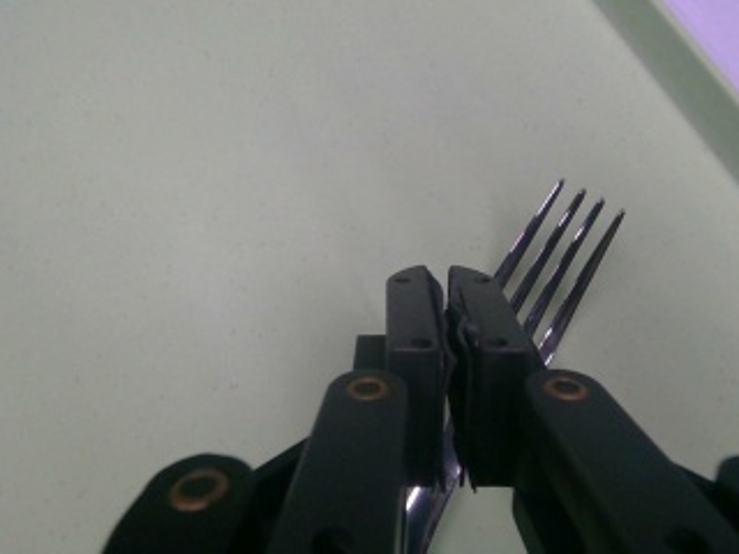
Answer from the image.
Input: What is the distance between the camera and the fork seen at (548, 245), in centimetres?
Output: 14.4 centimetres
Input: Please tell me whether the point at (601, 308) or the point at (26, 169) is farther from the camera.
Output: the point at (26, 169)
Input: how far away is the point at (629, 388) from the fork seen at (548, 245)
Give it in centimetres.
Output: 4.5 centimetres
